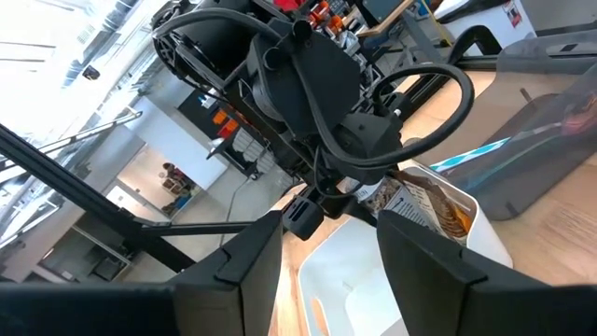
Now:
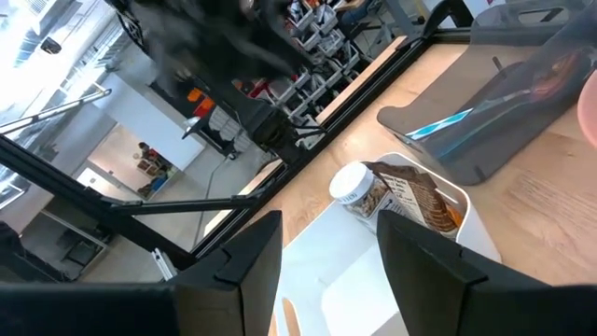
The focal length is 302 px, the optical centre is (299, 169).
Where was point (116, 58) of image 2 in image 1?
[147, 83]
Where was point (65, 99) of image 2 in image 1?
[100, 121]
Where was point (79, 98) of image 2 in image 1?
[113, 120]
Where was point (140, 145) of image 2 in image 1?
[166, 164]
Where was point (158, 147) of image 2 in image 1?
[182, 167]
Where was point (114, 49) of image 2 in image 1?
[146, 74]
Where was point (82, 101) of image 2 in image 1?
[115, 123]
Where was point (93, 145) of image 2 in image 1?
[123, 164]
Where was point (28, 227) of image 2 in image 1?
[59, 241]
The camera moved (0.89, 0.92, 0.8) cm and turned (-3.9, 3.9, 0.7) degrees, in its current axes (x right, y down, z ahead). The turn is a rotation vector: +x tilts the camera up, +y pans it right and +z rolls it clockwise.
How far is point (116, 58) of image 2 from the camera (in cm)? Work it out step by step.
Same point in image 1: (147, 83)
Lens distortion: small
Corrected for the turn = (147, 83) rotated by (3.9, -3.9, -0.7) degrees = (115, 59)
Disparity in x = 115 - 116 = -1 px, too small to triangulate
Depth ≈ 427.2 cm
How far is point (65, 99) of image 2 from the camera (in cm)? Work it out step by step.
Same point in image 1: (100, 121)
Lens distortion: small
Corrected for the turn = (100, 121) rotated by (3.9, -3.9, -0.7) degrees = (65, 99)
Disparity in x = 65 - 65 = 0 px, too small to triangulate
Depth ≈ 420.9 cm
